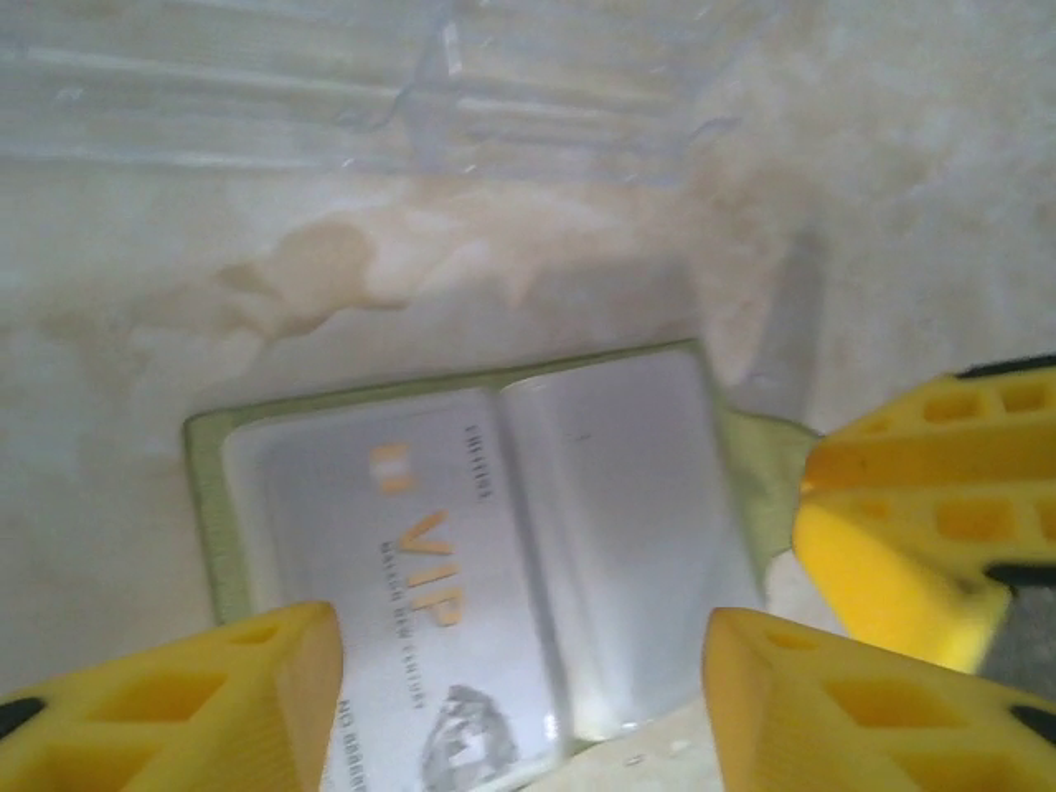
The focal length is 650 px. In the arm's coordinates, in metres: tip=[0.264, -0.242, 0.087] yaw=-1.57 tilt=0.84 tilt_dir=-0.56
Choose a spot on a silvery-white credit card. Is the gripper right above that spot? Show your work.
Silvery-white credit card: at (383, 504)
Going straight down, the gripper lands at: (375, 606)
Gap right in the picture ≈ 0.000 m
Gap up in the picture ≈ 0.023 m
Picture right, in the arm's axes = (cos(yaw), sin(yaw)) = (cos(-1.57), sin(-1.57)) = (0.001, -1.000)
Picture up, in the arm's axes = (-sin(yaw), cos(yaw)) = (1.000, 0.001)
Move = gap right × picture right + gap up × picture up = 0.000 × (0.001, -1.000) + 0.023 × (1.000, 0.001) = (0.023, 0.000) m
Target = tip + move = (0.264, -0.242) + (0.023, 0.000) = (0.287, -0.242) m
Distance to move = √(0.023² + 0.000²) = 0.023 m
Lined up (within 0.02 m)? 0.023 ≥ 0.02, so no
